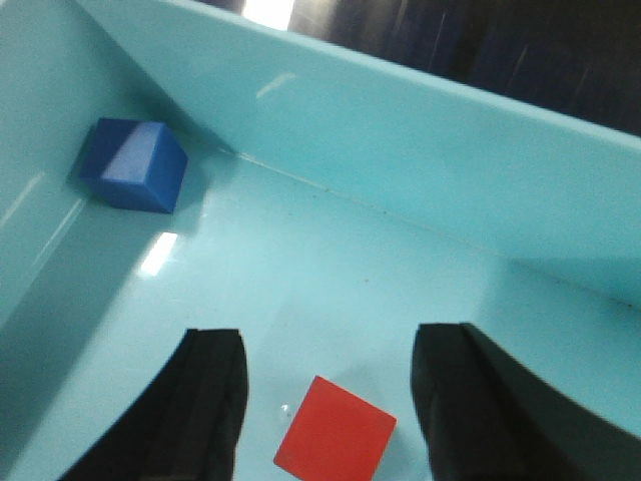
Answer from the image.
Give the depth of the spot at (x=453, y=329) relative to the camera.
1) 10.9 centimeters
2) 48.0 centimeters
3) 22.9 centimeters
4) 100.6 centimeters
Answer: 1
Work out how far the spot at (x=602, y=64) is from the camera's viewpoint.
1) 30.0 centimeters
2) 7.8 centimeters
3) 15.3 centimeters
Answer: 1
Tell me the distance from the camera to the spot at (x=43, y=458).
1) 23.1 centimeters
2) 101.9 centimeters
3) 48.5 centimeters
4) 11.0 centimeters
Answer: 1
